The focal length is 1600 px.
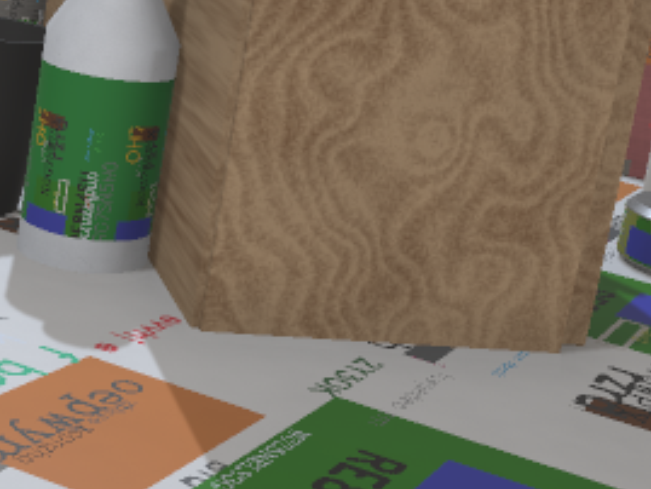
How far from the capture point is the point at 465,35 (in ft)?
2.123

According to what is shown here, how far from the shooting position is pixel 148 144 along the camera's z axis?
0.697m

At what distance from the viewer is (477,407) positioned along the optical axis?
2.041 feet

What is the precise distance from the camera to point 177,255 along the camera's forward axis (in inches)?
26.96

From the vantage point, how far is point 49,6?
1089 millimetres

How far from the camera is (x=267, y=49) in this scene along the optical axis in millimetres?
624

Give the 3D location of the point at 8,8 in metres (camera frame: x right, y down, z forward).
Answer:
(-0.219, -0.163, 1.095)

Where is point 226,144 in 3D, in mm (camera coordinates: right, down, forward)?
(-40, -40, 636)

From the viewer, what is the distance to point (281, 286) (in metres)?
0.657

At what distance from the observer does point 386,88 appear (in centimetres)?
64.4

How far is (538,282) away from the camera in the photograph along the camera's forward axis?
692 mm
